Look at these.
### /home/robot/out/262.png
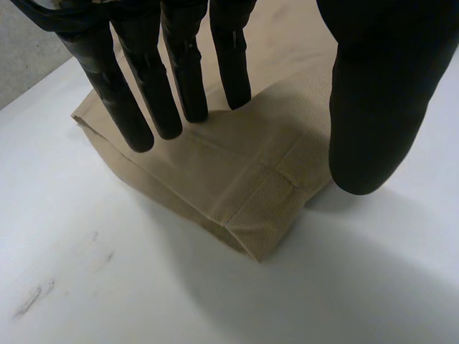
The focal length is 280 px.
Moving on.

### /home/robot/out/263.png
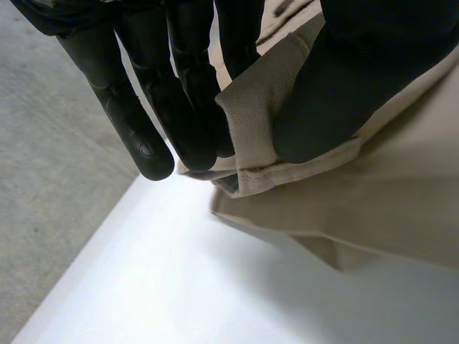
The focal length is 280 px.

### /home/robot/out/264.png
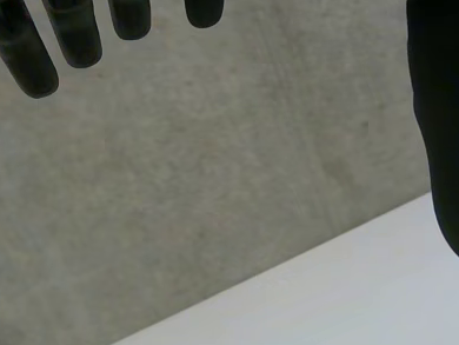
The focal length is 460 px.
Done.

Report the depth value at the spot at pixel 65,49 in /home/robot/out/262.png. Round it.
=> It's roughly 0.59 meters from the lens.
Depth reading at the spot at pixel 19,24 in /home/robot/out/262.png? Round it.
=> About 0.53 meters.
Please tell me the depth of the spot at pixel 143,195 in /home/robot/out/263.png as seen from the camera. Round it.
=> Roughly 0.55 meters from the viewpoint.
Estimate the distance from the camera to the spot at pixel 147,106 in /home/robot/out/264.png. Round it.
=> It's about 0.66 meters away.
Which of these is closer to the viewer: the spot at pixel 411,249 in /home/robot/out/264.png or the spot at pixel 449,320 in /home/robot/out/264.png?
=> The spot at pixel 449,320 in /home/robot/out/264.png is the nearer one.
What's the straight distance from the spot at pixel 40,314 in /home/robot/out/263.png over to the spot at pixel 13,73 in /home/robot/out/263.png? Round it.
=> That's roughly 0.48 meters.
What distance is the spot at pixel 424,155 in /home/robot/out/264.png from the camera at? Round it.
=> 0.78 meters, roughly.
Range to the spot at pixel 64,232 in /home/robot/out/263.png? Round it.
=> About 0.61 meters from the camera.
